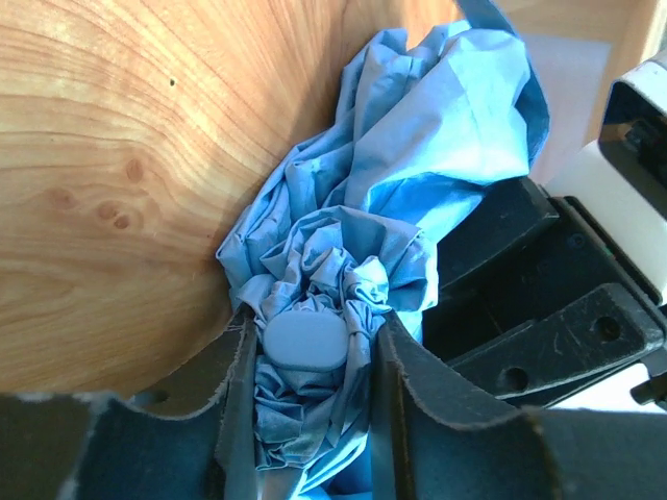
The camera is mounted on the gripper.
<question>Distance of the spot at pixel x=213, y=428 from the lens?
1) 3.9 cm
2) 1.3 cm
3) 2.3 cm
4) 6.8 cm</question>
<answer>4) 6.8 cm</answer>
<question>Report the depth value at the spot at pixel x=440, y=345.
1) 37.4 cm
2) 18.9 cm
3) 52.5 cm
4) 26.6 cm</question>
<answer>2) 18.9 cm</answer>
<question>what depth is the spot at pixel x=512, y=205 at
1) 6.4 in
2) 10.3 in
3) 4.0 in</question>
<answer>1) 6.4 in</answer>
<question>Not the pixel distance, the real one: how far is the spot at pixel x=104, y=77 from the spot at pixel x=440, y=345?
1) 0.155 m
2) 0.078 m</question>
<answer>1) 0.155 m</answer>
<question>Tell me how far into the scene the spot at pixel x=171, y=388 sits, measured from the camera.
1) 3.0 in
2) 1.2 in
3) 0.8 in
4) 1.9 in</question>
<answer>1) 3.0 in</answer>
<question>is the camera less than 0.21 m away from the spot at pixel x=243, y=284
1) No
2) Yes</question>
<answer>2) Yes</answer>
